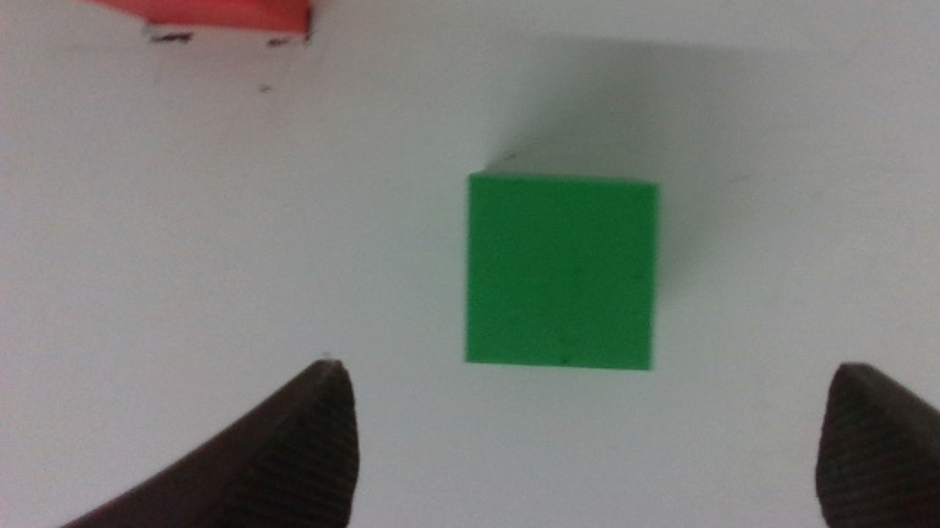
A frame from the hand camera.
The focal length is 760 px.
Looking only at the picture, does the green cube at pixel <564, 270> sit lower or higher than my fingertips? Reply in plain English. The green cube at pixel <564, 270> is higher in the picture.
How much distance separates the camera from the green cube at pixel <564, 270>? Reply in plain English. From the lens, the green cube at pixel <564, 270> is about 19.1 cm away.
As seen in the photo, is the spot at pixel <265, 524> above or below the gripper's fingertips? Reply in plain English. The spot at pixel <265, 524> appears below the gripper's fingertips in the photo.
